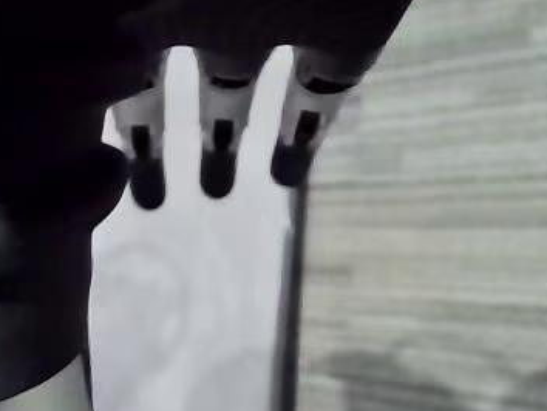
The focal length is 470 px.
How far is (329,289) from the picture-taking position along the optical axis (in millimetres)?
639

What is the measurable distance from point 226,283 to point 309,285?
0.19 meters

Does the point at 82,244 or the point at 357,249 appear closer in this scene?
the point at 82,244

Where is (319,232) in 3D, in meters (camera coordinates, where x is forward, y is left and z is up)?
(0.665, -0.063, -0.038)

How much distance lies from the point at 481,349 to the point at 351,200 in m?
0.24

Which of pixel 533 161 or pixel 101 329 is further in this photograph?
pixel 533 161

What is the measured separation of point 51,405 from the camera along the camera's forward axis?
0.218 ft

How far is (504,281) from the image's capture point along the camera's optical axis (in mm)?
553

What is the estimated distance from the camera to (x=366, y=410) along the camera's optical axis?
0.58 metres

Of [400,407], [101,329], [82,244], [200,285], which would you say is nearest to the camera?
[82,244]

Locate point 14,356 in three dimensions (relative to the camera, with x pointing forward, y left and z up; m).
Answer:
(0.060, 0.036, -0.021)

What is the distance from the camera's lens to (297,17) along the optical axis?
0.08 m

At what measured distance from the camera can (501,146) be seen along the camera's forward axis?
0.59 meters

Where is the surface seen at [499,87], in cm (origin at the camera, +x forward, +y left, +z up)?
(60.9, -26.2, 13.4)

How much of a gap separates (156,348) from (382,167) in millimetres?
393

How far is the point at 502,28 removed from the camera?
62.5cm

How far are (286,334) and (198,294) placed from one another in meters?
0.22

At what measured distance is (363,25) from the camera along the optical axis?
0.08 metres

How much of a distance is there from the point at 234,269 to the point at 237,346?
9.1 centimetres

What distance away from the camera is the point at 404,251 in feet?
2.00

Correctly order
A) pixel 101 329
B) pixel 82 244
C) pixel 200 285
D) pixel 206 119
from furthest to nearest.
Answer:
pixel 200 285, pixel 101 329, pixel 206 119, pixel 82 244

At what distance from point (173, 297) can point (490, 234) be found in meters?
0.38

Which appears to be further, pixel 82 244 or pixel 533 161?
pixel 533 161
